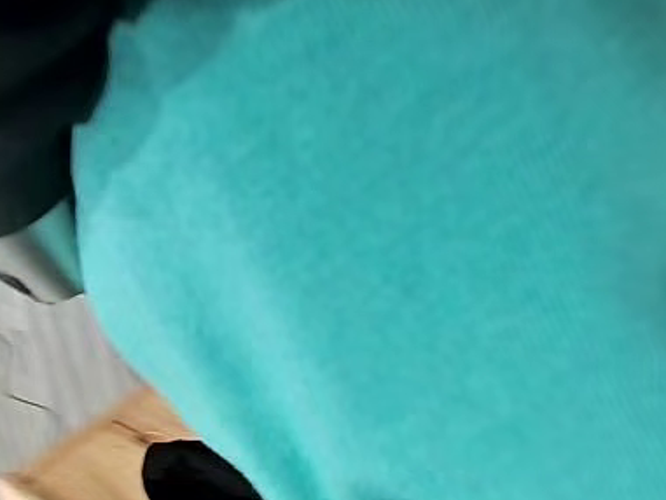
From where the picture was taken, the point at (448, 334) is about 9.7 centimeters away.
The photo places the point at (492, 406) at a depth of 9.6 centimeters.
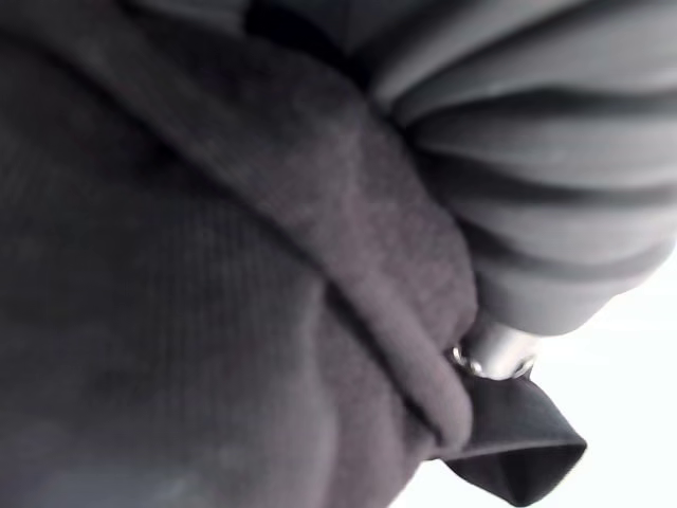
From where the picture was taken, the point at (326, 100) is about 7.7 centimeters away.
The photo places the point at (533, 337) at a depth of 11.5 centimeters.
